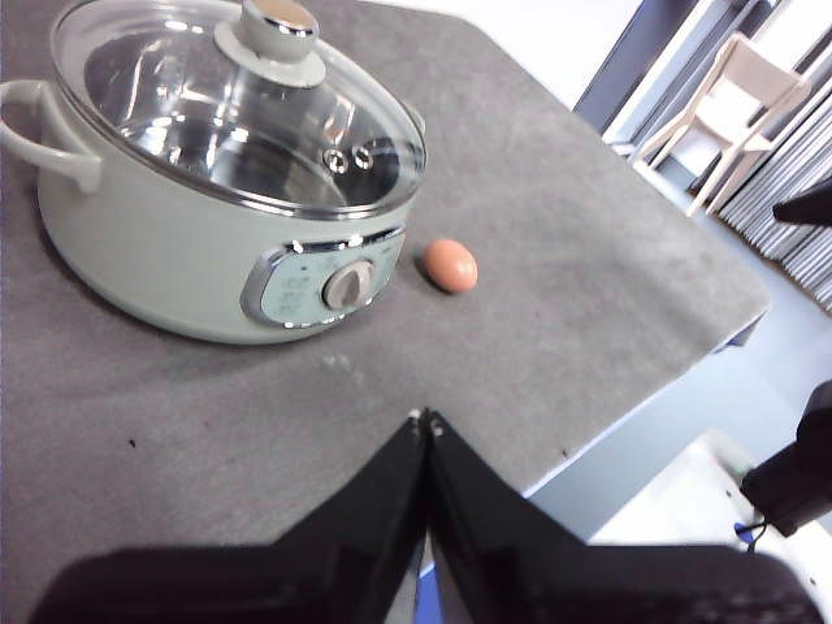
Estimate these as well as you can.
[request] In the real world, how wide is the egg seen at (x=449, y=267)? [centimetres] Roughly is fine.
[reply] 6
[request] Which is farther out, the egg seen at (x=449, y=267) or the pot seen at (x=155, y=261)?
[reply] egg
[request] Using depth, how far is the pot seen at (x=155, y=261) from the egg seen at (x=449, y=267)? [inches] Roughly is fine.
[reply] 11
